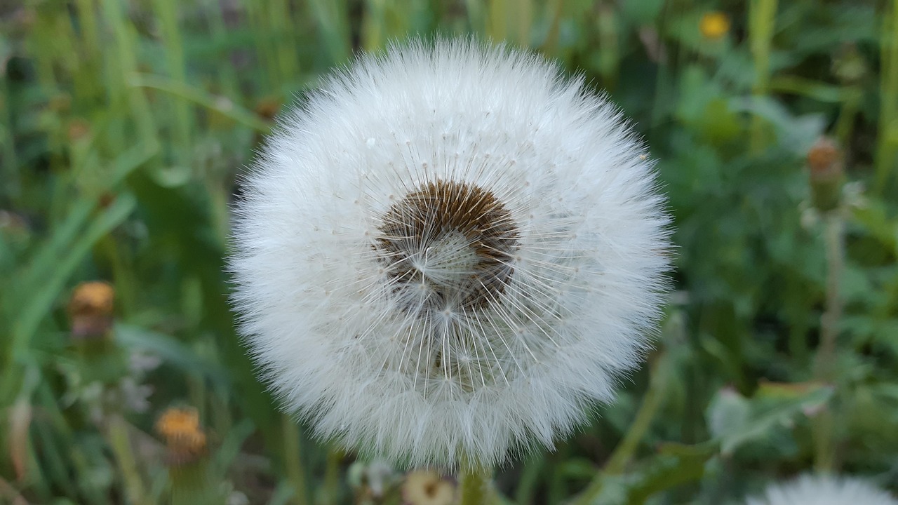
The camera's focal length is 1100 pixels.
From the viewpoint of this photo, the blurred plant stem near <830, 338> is 23.3 centimetres away.
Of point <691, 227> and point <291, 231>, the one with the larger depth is point <691, 227>.
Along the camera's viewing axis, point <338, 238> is 17.6 centimetres out.
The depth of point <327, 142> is 18.4 centimetres.
